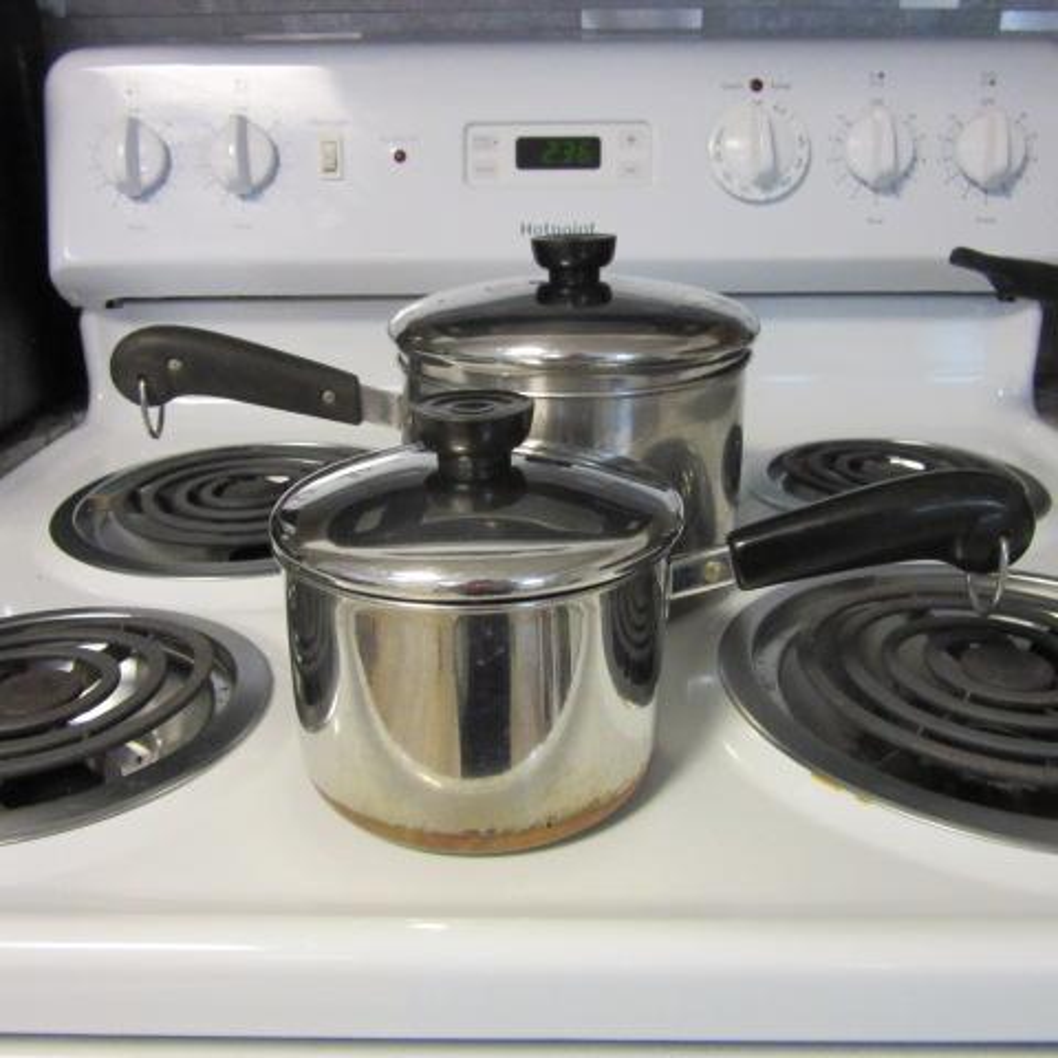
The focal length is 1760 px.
1. Is the burner drip bowl @ x=188, y=512 farther from the camera than the stainless steel pot body @ x=477, y=710, or is it the other way around?
Options: the stainless steel pot body | the burner drip bowl
the burner drip bowl
2. Is the surface at x=869, y=146 farther from the camera than the long black handle @ x=891, y=527, or is it the other way around?
Options: the surface at x=869, y=146 | the long black handle @ x=891, y=527
the surface at x=869, y=146
3. Is the surface at x=380, y=362 farther from the camera than the stainless steel saucepan @ x=536, y=618, or is it the other way around?
Options: the surface at x=380, y=362 | the stainless steel saucepan @ x=536, y=618
the surface at x=380, y=362
